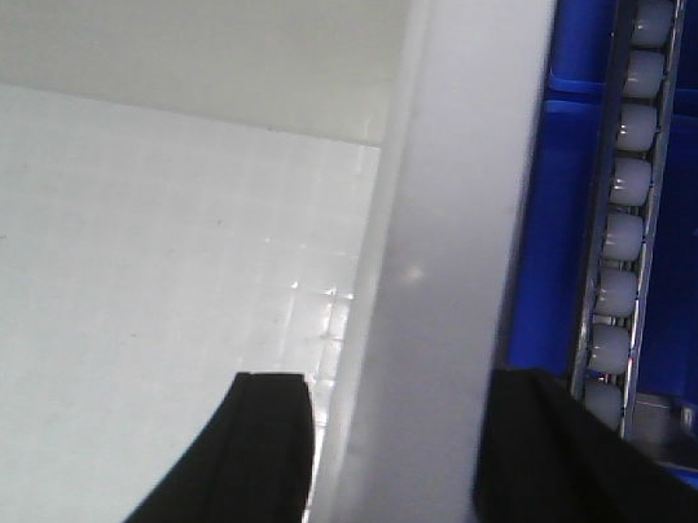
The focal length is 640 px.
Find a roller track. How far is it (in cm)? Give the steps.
Location: (631, 190)
Endpoints: (592, 189), (659, 198)
Size in the image = √((659 − 592)² + (198 − 189)²) = 68 px
True size ≈ 3.9 cm
Depth = focal length × true size ÷ size in the image = 640 × 3.9 ÷ 68 = 36.7 cm
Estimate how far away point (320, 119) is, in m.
0.293
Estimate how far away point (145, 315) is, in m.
0.307
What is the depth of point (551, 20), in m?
0.103
